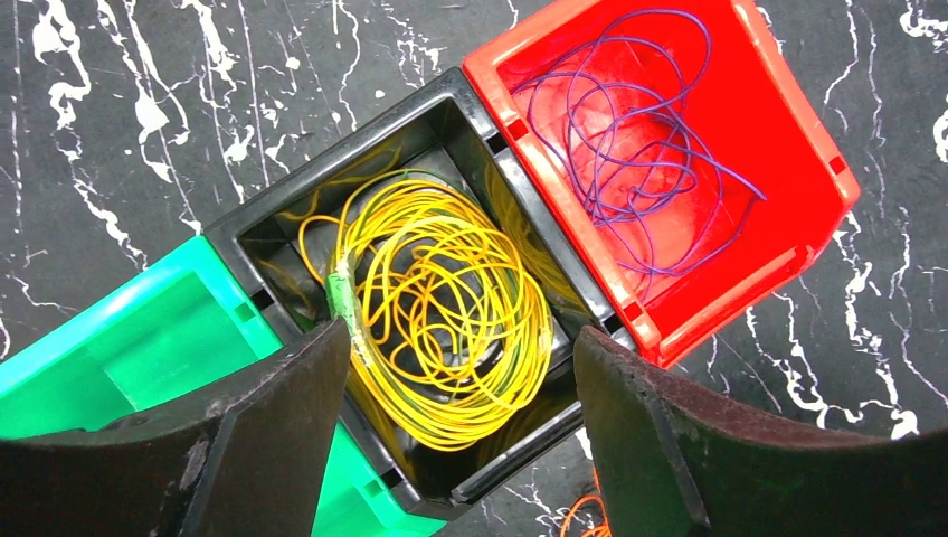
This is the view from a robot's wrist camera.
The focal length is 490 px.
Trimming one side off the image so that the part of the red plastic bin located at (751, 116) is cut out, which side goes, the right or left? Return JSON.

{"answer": "right"}

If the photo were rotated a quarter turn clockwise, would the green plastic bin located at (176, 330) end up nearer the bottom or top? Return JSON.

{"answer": "top"}

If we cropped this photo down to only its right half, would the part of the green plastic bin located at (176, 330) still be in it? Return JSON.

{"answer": "no"}

